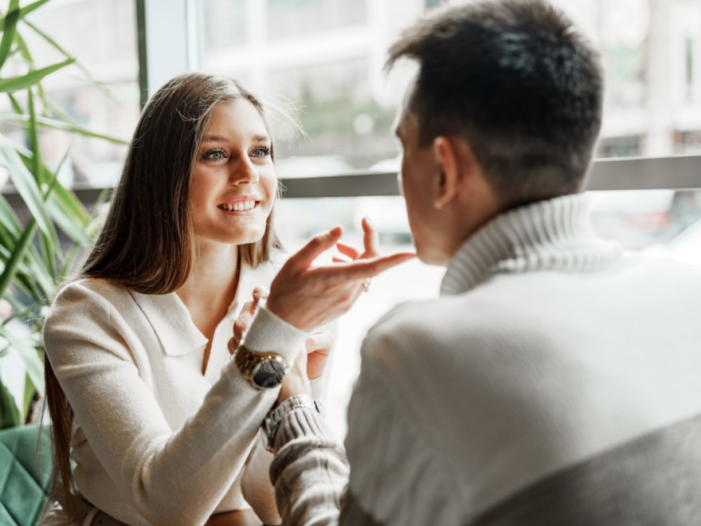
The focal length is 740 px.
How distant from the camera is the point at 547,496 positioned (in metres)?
0.71

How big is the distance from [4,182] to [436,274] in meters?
1.91

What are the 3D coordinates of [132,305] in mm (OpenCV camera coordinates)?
(-423, 83, 1432)

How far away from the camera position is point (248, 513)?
55.1 inches

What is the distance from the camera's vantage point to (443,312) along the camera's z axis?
0.75 metres

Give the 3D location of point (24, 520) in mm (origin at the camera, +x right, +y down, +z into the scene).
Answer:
(-729, 576, 1644)

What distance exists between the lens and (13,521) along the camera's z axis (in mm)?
1616

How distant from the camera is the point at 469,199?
85 cm

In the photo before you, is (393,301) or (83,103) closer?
(393,301)

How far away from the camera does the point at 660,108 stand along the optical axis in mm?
1694

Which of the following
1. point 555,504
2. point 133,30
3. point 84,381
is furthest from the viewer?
point 133,30

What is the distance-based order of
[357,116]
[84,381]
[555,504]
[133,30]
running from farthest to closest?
[133,30] > [357,116] > [84,381] > [555,504]

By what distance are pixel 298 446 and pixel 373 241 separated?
0.32 metres

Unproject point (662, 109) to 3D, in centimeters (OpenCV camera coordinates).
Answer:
(70, -34, 169)

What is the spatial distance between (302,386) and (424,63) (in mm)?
555

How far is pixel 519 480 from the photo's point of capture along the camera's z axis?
71 cm

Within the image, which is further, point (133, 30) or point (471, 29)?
point (133, 30)

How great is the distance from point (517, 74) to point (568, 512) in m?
0.44

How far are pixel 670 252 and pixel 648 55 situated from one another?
45cm

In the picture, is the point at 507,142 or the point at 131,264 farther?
the point at 131,264

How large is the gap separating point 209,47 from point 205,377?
1.46m

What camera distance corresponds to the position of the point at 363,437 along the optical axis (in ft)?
2.62

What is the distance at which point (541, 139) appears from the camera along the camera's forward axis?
0.81 meters
